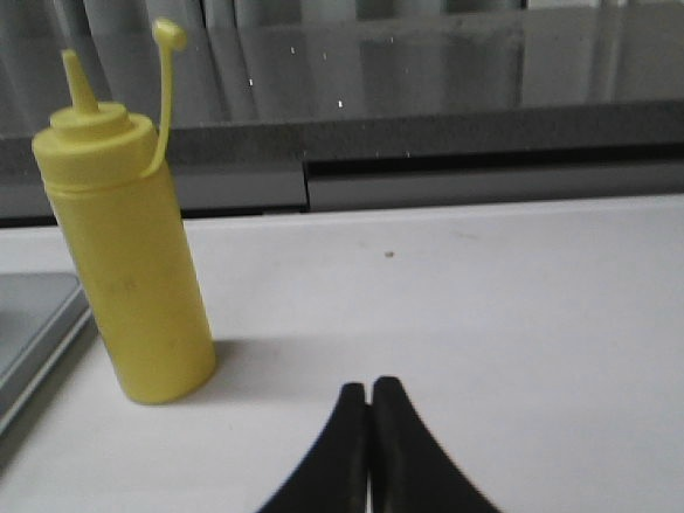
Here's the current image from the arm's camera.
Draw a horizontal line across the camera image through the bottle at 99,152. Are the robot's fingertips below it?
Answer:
Yes.
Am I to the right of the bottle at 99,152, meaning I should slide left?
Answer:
Yes
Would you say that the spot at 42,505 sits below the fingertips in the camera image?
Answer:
Yes.
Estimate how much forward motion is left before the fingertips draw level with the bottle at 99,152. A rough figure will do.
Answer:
Moving straight along its axis, the tool tip reaches the level of the bottle at 99,152 after 18 centimeters.
